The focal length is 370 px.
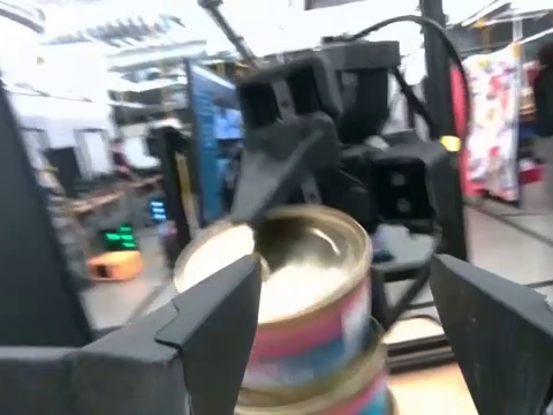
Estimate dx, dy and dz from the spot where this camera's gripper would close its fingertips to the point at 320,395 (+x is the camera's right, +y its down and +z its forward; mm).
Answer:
(-3, 61, 50)

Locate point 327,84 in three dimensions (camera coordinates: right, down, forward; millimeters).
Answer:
(30, -70, 212)

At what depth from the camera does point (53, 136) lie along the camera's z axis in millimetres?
4790

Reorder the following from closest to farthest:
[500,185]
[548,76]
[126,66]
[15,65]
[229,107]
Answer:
[229,107]
[548,76]
[500,185]
[15,65]
[126,66]

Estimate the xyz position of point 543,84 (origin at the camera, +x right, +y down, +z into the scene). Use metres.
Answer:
(2.586, -1.195, 3.351)

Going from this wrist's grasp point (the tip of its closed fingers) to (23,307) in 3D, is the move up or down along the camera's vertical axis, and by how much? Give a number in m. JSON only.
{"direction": "down", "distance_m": 0.403}

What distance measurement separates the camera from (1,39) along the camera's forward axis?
14.384 ft

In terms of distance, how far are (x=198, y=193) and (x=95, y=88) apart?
4.809m

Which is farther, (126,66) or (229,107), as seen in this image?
(126,66)

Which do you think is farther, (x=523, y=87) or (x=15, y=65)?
(x=15, y=65)

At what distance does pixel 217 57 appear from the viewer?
488.7cm

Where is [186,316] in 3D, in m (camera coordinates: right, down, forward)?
(-0.017, 0.020, 0.071)

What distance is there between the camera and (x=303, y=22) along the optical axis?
4.158 meters

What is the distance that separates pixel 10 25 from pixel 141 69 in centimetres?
133.5

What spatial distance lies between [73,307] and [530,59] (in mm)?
4304

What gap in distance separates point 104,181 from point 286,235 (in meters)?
5.504

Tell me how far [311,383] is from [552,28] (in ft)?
16.572

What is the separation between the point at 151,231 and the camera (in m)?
5.686

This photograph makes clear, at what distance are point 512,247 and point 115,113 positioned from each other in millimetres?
4946

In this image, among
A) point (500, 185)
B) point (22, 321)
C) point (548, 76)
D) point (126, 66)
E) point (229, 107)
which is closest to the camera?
point (229, 107)

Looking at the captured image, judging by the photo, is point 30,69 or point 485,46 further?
point 30,69

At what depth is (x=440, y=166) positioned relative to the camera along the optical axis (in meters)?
0.222

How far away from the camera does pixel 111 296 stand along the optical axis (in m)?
4.094

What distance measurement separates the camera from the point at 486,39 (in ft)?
13.342

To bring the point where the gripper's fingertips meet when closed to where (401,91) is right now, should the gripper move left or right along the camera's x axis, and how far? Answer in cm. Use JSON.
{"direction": "right", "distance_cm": 7.5}

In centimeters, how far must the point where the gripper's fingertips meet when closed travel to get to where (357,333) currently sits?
6.8

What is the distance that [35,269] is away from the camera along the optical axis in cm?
171.4
